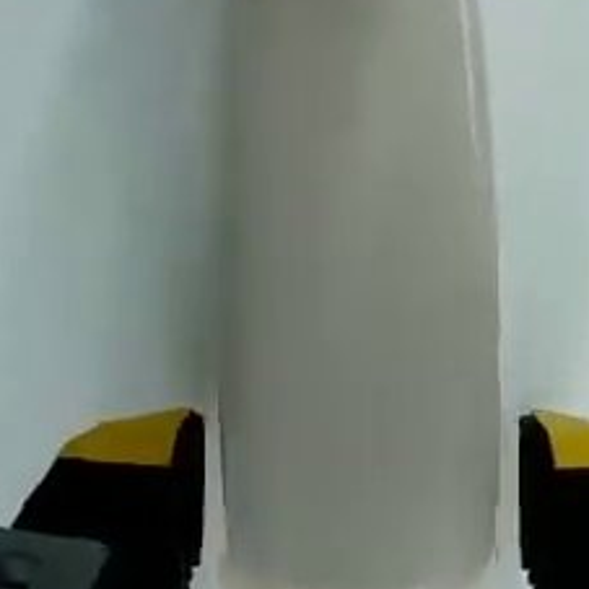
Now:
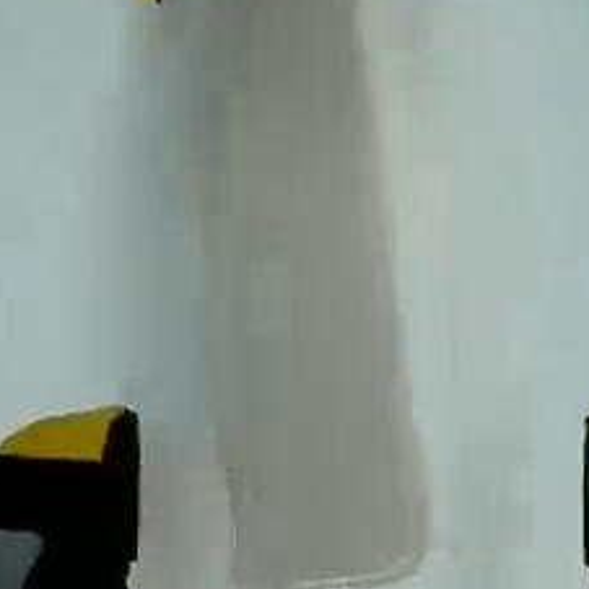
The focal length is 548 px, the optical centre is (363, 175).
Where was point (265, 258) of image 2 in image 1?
out of view
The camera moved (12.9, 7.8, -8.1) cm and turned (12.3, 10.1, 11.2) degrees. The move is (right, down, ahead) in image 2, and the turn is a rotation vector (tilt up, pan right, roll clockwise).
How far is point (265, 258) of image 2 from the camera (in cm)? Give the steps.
Match in image 1: out of view, so can't triangulate
Estimated depth: about 18.8 cm
